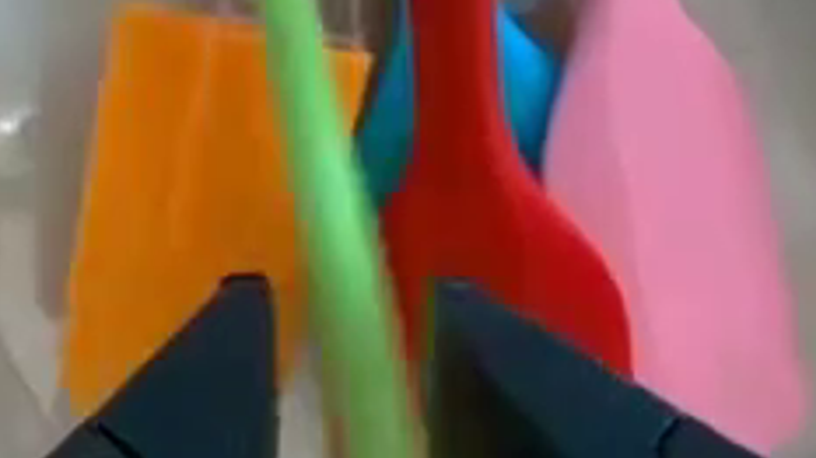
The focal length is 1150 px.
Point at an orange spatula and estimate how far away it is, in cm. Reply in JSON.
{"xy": [162, 235], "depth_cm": 14.3}
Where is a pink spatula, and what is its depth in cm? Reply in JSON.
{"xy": [653, 152], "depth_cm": 15.0}
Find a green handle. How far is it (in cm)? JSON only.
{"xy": [285, 47], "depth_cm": 13.6}
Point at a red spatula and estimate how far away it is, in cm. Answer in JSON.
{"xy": [478, 187], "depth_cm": 14.1}
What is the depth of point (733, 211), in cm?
15.7
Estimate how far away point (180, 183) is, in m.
0.142
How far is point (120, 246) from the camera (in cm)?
14.3
